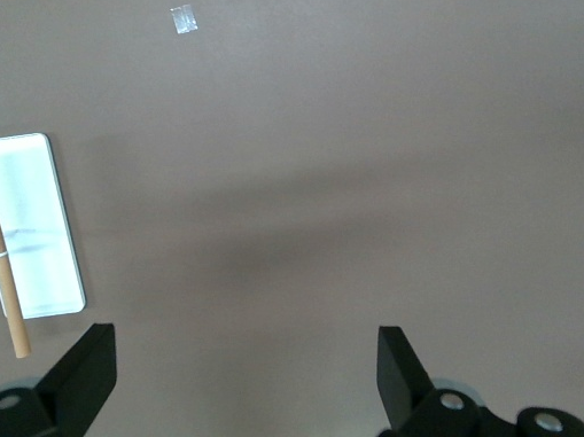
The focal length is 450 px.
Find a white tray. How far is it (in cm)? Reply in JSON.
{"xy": [18, 162], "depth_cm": 55.2}
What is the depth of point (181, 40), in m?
0.531
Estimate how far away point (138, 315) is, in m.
0.591
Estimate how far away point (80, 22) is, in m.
0.526
